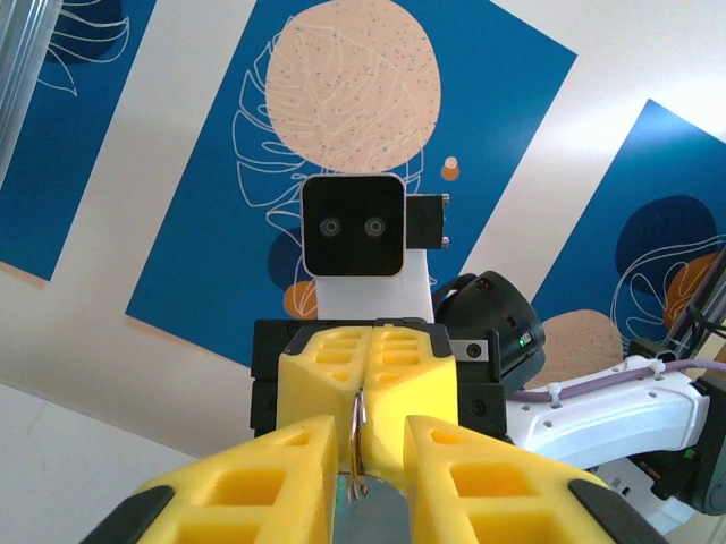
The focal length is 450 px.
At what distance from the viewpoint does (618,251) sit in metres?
0.678

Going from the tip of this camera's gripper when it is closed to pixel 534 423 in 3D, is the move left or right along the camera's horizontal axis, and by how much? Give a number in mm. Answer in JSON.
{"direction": "right", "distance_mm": 117}

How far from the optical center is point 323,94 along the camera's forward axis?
1.978ft

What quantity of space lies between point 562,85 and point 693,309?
0.350m

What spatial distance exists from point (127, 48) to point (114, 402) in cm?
50.8

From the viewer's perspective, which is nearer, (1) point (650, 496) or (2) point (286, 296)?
(1) point (650, 496)

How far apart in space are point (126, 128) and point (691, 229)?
836mm

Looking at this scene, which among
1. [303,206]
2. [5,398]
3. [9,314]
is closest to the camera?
[303,206]

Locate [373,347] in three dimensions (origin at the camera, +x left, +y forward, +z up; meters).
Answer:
(-0.003, 0.136, -0.023)

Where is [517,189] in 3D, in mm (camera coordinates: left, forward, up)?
(-224, 648, 119)

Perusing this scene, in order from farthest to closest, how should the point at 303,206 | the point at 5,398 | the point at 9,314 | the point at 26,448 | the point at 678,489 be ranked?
1. the point at 9,314
2. the point at 5,398
3. the point at 26,448
4. the point at 678,489
5. the point at 303,206

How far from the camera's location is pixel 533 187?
648 millimetres

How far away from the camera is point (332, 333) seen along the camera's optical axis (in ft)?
0.501

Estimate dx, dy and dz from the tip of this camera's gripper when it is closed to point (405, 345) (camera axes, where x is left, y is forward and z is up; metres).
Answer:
(-0.011, 0.045, 0.012)

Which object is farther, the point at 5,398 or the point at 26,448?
the point at 5,398

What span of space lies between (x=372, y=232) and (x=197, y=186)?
19.95 inches

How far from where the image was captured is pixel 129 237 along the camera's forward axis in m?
0.626

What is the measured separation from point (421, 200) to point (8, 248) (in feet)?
2.231

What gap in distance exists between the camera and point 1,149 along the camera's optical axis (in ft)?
1.900

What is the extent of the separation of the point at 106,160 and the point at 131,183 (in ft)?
0.140

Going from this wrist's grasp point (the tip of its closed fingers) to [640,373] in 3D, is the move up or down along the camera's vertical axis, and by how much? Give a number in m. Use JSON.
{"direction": "down", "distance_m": 0.044}

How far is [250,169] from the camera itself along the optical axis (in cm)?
61.7

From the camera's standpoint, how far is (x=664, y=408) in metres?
0.321

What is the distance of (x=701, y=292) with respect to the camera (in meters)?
0.686

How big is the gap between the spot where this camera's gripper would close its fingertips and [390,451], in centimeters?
0.9

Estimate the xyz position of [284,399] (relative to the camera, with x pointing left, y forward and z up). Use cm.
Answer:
(2.1, 12.0, -3.4)
